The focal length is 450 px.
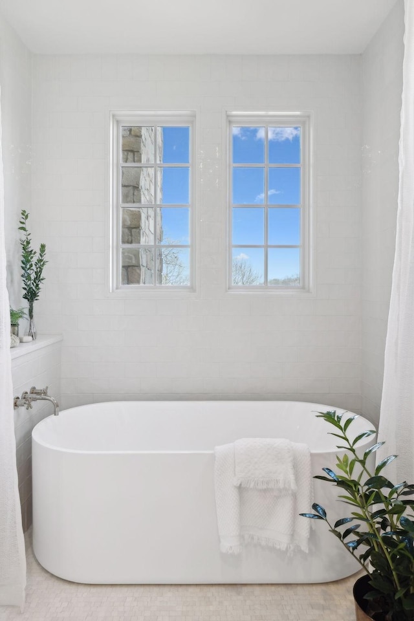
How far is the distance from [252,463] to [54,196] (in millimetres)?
2199

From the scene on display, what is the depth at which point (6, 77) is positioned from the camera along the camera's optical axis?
2.68m

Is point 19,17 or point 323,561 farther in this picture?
point 19,17

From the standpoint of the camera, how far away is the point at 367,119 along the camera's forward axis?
9.73ft

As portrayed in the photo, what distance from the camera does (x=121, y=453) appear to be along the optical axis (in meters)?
2.04

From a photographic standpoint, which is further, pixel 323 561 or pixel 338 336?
pixel 338 336

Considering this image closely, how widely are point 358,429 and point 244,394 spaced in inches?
33.8

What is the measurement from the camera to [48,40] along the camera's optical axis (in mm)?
2871

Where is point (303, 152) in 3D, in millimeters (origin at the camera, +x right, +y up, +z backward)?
(688, 1127, -3207)

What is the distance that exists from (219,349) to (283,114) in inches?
66.7

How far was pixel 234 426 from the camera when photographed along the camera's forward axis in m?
2.94

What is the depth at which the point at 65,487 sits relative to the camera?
207 cm

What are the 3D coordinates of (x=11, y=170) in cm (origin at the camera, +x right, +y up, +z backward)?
(-121, 87, -277)

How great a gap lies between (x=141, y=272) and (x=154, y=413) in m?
1.00

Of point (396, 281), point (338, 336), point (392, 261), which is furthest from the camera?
point (338, 336)

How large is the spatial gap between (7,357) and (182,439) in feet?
4.74

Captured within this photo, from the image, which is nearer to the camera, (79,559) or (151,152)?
(79,559)

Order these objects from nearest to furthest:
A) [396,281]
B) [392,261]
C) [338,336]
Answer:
[396,281] → [392,261] → [338,336]

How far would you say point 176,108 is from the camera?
3.04 meters

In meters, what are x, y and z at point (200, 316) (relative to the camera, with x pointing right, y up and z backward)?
(-0.04, -0.04, -3.09)

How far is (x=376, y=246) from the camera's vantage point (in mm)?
2826

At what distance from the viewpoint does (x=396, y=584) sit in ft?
5.01

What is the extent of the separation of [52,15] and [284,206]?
186cm
